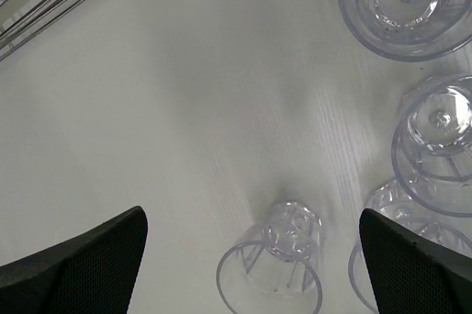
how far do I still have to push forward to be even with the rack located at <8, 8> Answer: 0.162 meters or so.
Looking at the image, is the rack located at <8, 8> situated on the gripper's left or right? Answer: The answer is left.
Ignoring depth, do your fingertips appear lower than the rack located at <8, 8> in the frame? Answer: Yes.
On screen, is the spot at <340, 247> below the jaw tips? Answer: Yes.
